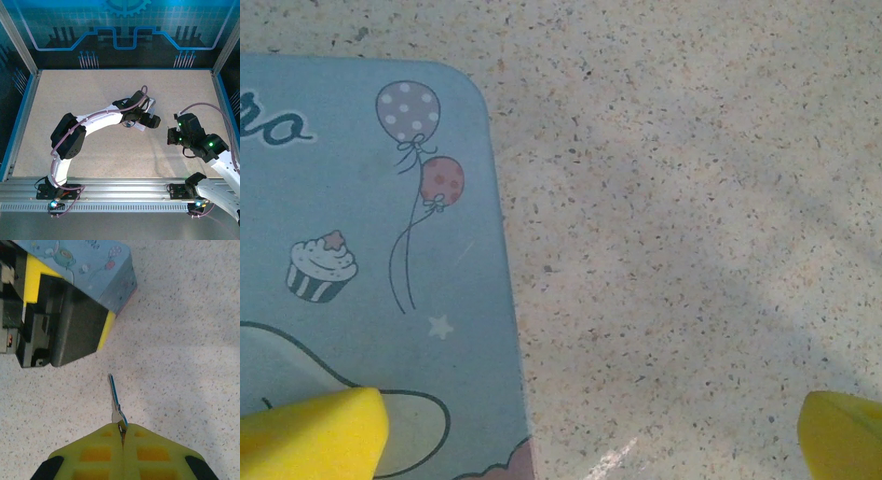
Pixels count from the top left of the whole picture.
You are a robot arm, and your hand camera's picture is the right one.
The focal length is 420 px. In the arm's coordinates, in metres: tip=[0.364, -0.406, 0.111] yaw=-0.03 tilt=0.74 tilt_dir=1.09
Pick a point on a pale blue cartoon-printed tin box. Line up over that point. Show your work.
Pale blue cartoon-printed tin box: pixel (370, 269)
Spot straight below the gripper: (511, 373)
Offset right in the picture ≈ -0.049 m
Offset up in the picture ≈ 0.033 m
Picture right, in the arm's axes = (cos(yaw), sin(yaw)) = (cos(-0.03), sin(-0.03)) = (1.000, -0.030)
Picture up, in the arm's axes = (-sin(yaw), cos(yaw)) = (0.030, 1.000)
Move = offset right × picture right + offset up × picture up = -0.049 × (1.000, -0.030) + 0.033 × (0.030, 1.000) = (-0.048, 0.034) m
Goal = tip + move = (0.364, -0.406) + (-0.048, 0.034) = (0.316, -0.372) m
Distance to move = √((-0.048)² + 0.034²) = 0.059 m
Already lined up (within 0.02 m)? 0.059 ≥ 0.02, so no
